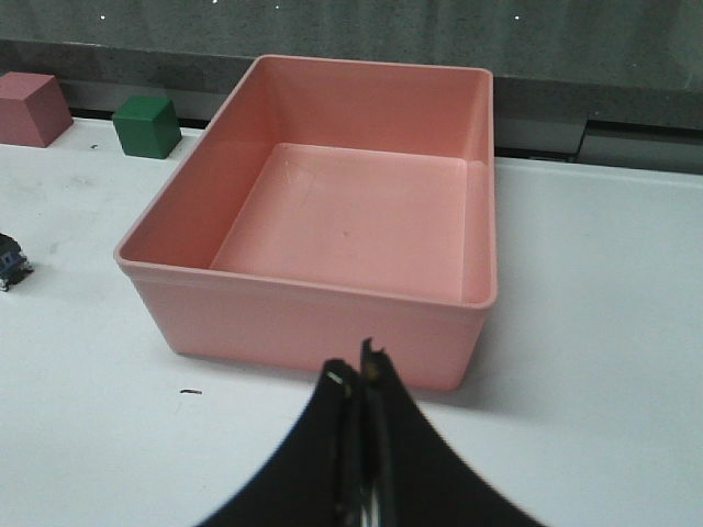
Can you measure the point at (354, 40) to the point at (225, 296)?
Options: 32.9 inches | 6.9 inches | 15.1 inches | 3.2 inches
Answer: 15.1 inches
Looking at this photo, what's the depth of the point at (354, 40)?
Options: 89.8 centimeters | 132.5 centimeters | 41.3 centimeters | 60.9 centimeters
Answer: 60.9 centimeters
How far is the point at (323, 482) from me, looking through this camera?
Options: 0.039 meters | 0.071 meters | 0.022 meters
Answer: 0.071 meters
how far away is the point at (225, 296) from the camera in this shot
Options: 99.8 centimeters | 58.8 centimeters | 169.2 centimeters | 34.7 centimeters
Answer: 34.7 centimeters
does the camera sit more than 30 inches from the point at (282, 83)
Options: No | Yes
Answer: No
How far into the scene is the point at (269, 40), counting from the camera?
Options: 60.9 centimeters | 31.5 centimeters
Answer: 60.9 centimeters
